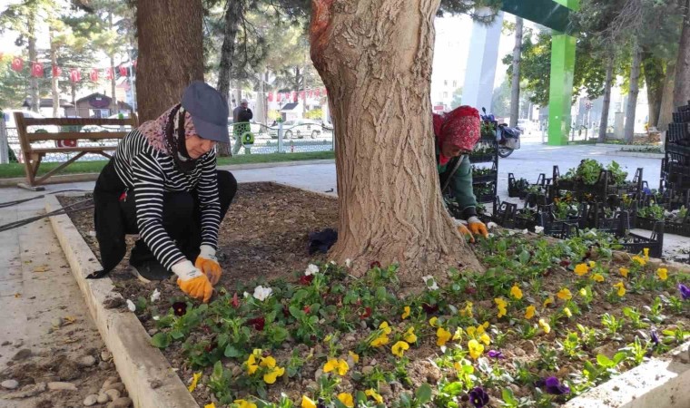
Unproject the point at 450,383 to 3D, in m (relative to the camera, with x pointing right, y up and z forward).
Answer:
(0.36, -0.61, 1.79)

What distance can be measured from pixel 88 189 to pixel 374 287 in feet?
22.2

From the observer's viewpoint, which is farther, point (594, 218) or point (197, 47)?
point (197, 47)

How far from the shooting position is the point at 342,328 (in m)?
2.20

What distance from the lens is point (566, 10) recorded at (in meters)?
19.3

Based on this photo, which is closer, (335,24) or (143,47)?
(335,24)

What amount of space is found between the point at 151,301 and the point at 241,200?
10.8 ft

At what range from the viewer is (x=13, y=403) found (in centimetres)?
204

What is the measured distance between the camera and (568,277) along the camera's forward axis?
9.28 ft

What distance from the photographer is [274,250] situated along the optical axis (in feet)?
12.4

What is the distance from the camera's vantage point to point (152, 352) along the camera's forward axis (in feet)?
6.67

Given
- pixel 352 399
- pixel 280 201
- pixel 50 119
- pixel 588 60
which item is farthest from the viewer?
pixel 588 60

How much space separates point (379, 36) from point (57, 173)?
8.49m

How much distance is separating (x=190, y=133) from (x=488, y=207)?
498 centimetres

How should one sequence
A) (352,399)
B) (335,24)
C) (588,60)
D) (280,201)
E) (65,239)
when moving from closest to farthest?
(352,399) → (335,24) → (65,239) → (280,201) → (588,60)

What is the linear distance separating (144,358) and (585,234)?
9.24 feet

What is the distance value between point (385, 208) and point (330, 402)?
137 cm

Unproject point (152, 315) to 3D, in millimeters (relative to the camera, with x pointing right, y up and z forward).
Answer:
(-864, -500, 2387)

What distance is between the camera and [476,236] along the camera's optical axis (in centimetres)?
359

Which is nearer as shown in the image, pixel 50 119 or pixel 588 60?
pixel 50 119

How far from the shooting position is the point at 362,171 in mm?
2855

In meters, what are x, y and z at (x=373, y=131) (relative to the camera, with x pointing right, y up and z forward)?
(0.15, 0.38, 2.79)

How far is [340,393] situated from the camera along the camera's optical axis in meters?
1.69
